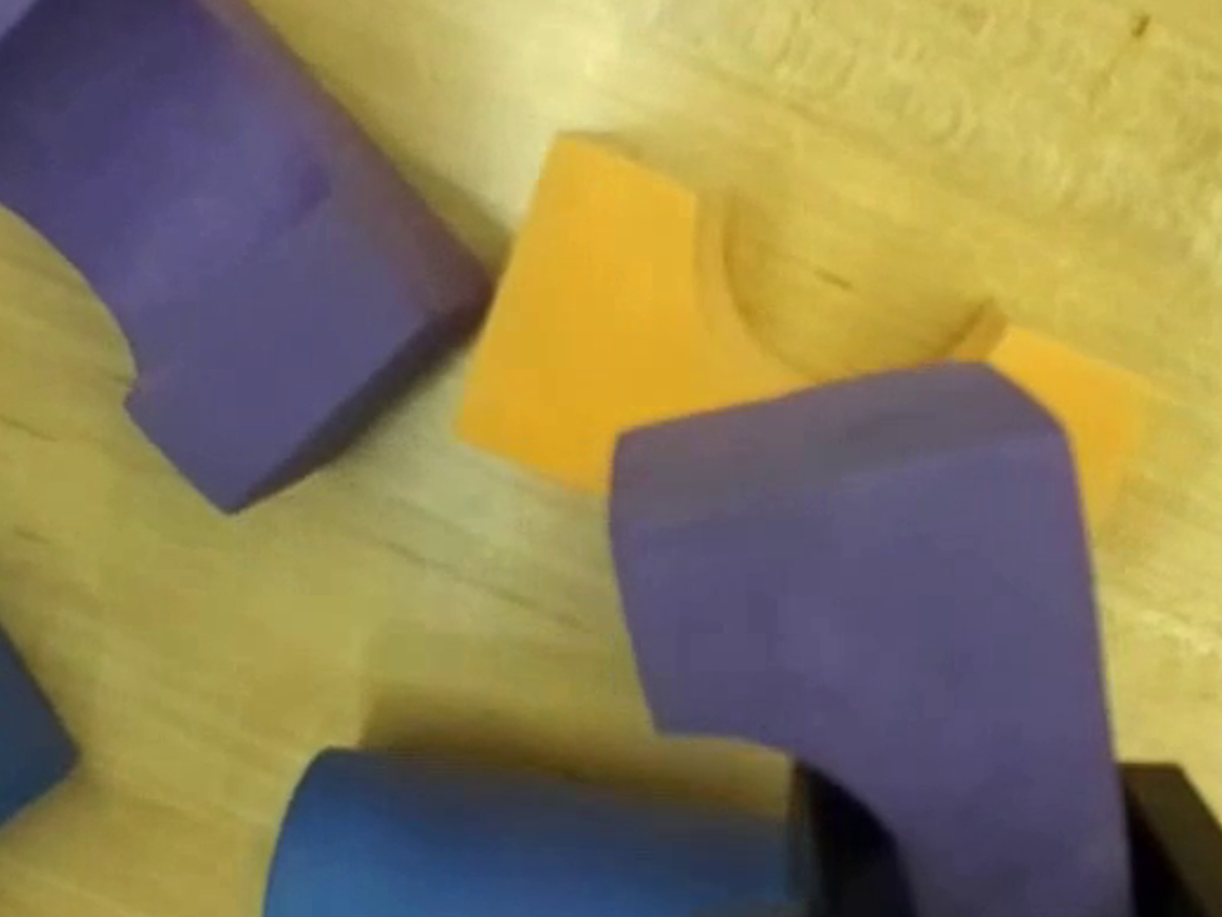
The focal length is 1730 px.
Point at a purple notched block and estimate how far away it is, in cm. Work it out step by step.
Location: (34, 36)
Edges: (46, 237), (269, 32)
Apparent size = √((269 − 46)² + (237 − 32)²) = 303 px
Actual size ≈ 3.8 cm
Depth = focal length × actual size / apparent size = 1730 × 3.8 / 303 = 21.7 cm
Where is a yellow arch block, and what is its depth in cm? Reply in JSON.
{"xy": [622, 350], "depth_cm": 20.3}
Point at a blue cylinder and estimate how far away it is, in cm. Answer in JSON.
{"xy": [455, 863], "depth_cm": 22.7}
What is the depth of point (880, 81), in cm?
22.4
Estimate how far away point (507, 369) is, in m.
0.204
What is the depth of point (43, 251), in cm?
24.4
